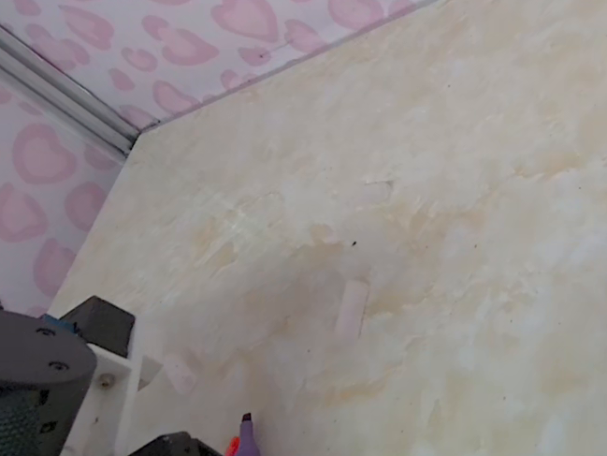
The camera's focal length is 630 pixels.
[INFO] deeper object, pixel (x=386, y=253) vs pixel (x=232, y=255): pixel (x=232, y=255)
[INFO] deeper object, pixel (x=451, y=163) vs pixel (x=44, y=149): pixel (x=44, y=149)
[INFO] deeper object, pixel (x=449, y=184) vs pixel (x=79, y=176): pixel (x=79, y=176)
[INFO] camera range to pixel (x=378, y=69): 58.1 cm
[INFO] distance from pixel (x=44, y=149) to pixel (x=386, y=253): 58.4 cm
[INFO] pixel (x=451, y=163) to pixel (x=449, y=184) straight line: 1.8 cm
